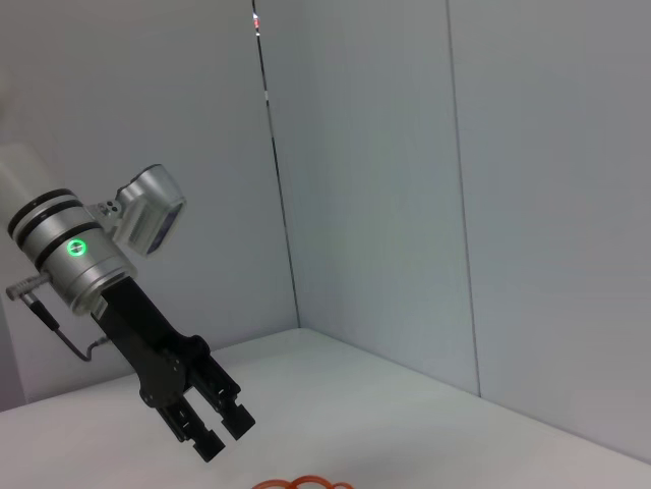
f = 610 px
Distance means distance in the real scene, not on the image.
Distance (pixel <385, 279>, pixel <403, 345>):
8.3 cm.
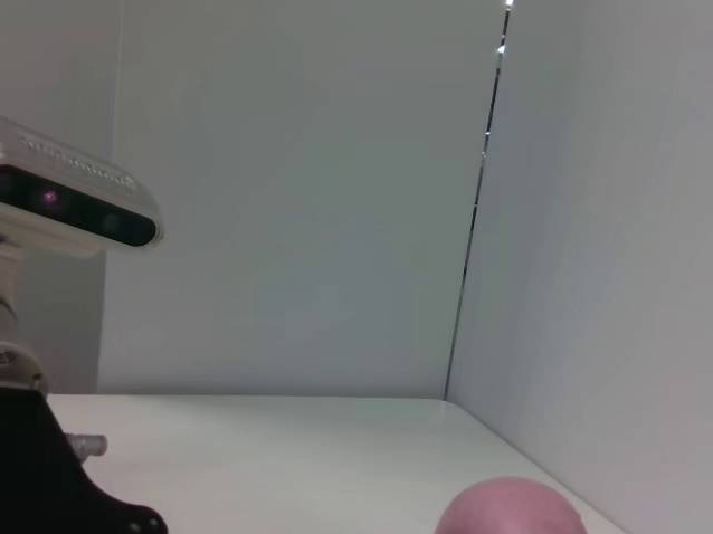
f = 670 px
Distance (pixel <635, 245>, pixel <688, 492>):
19.0 cm.
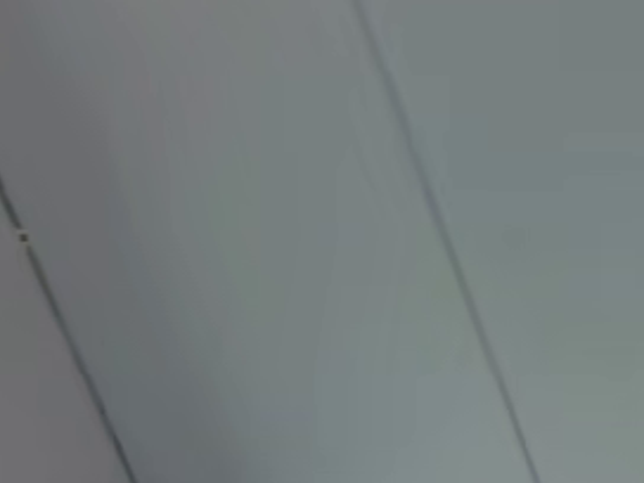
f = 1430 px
Distance (pixel <557, 36>, pixel <20, 346>):
52.4 cm.
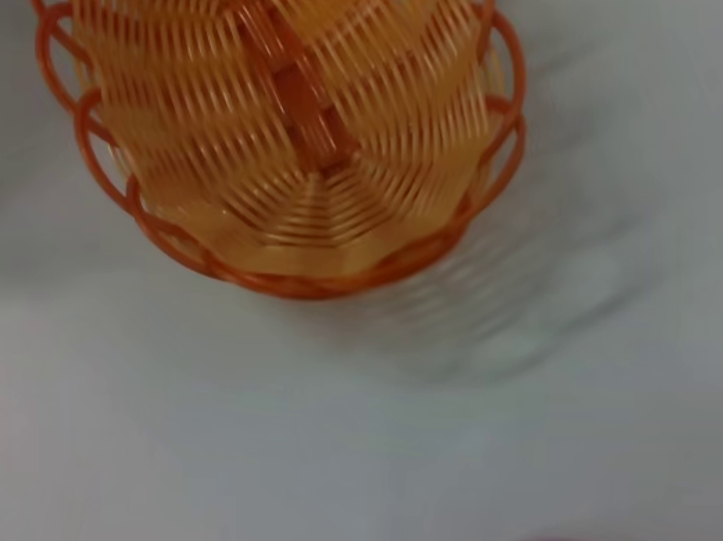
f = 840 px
Distance (pixel <493, 307>, pixel <437, 415>):
3.5 cm.
